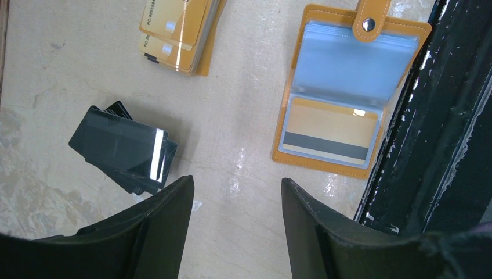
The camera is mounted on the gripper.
Compute the lateral displacement of the card holder at (351, 65) from the center of the fingertips. Give it in metres. Positive means right.
+0.099
After going 0.2 metres forward, am I still short of the card holder at (351, 65)? Reply YES or NO.
NO
